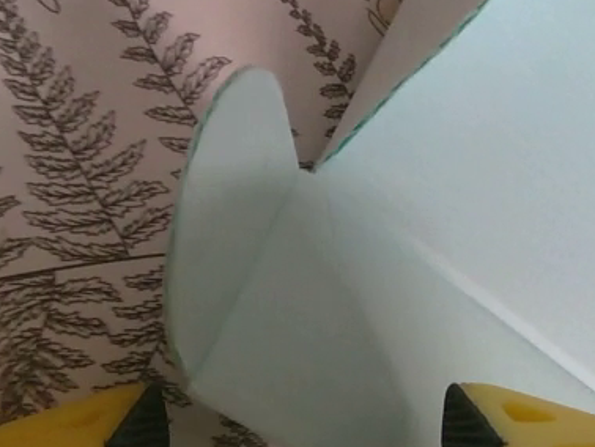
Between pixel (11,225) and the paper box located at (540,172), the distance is 11 cm.
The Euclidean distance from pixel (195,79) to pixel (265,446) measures 6 cm.
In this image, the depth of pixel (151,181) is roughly 10 cm.
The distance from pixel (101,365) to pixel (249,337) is 2 cm.
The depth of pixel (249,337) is 10 cm.
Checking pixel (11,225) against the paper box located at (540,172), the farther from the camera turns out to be the paper box located at (540,172).
